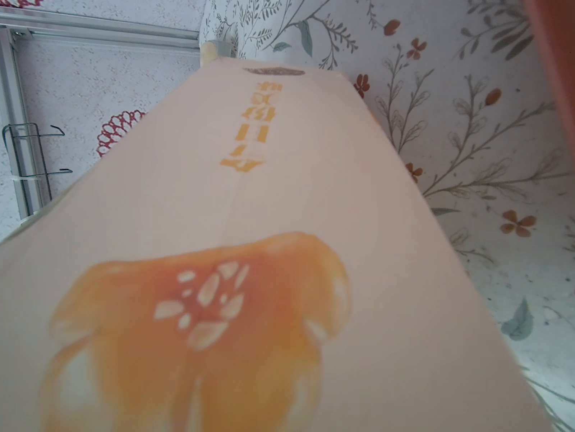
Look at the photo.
the spot at pixel 51,64 ↔ the spot at pixel 44,76 distance (centimetres)	2.8
the spot at pixel 336,14 distance from lens (centimetres)	20.9
depth reading for the spot at pixel 257,45 (centimetres)	32.5
real distance the spot at pixel 529,286 to the spot at pixel 514,51 (centimetres)	11.4
the spot at pixel 44,76 range from camera (centimetres)	43.1
